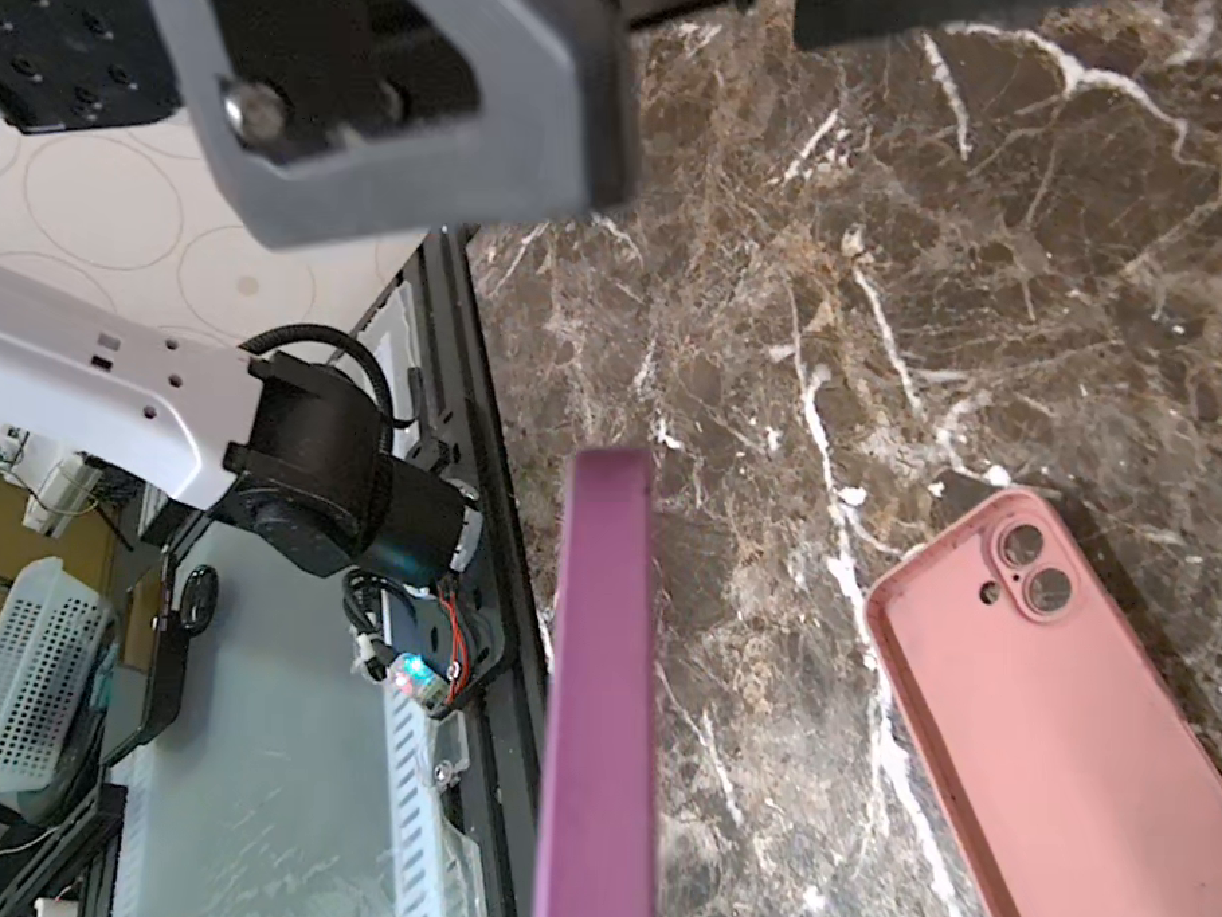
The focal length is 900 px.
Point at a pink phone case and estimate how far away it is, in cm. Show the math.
Position in the image: (1093, 780)
Endpoints: (964, 858), (1186, 721)
Size in pixels = sqrt((1186 - 964)**2 + (858 - 721)**2) = 261 px
Real size ~ 7.5 cm
Distance = focal length * real size / size in pixels = 900 * 7.5 / 261 = 25.9 cm
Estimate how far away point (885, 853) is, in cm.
30.2
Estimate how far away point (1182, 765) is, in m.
0.251
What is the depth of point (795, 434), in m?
0.394
